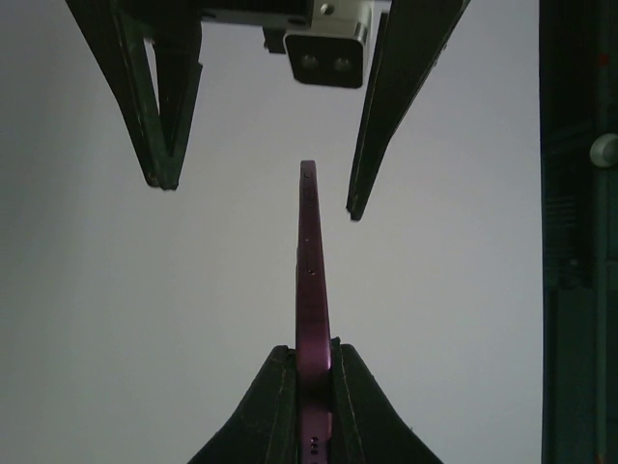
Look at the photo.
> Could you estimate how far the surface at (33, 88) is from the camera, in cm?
About 47.7 centimetres.
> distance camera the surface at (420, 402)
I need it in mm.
About 593 millimetres.
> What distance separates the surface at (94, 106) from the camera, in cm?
About 49.4 centimetres.
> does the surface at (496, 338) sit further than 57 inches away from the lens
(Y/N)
N.
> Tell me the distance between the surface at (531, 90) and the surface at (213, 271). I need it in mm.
About 625 millimetres.
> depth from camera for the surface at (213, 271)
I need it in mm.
About 524 millimetres.
